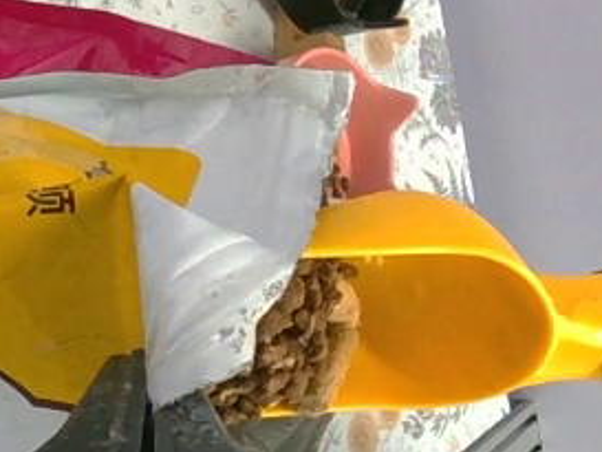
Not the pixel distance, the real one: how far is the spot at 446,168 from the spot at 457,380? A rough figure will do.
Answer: 600 mm
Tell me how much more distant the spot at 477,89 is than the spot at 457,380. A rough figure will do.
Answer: 634 mm
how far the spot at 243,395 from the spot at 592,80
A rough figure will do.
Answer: 675 mm
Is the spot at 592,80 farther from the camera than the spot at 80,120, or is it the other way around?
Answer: The spot at 592,80
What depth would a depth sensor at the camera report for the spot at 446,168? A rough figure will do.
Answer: 840 mm
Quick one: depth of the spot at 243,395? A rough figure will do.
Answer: 229 mm
